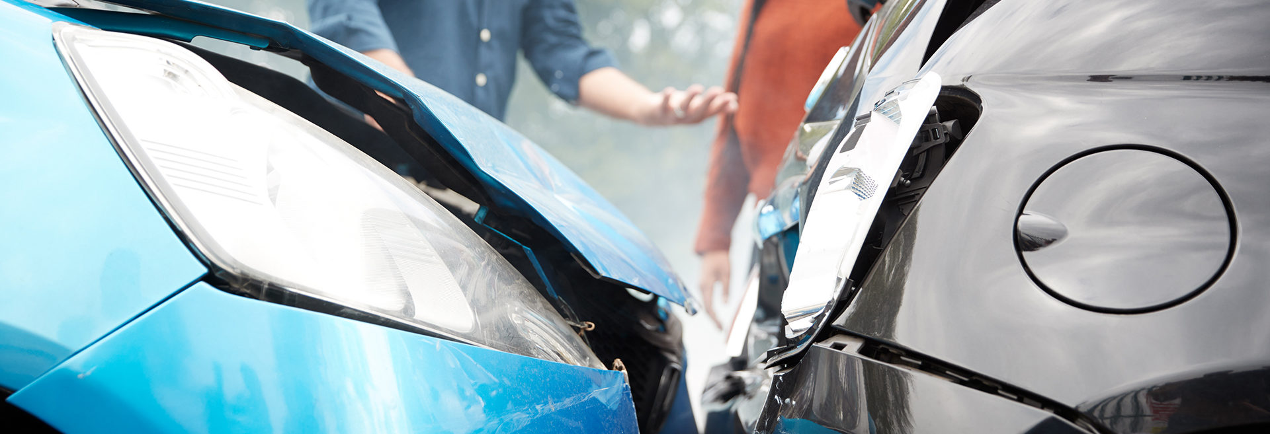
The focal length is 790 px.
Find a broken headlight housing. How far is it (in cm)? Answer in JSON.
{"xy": [302, 203], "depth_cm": 67.3}
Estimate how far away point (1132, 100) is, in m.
0.643
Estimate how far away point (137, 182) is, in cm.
63.1
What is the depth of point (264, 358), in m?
0.622
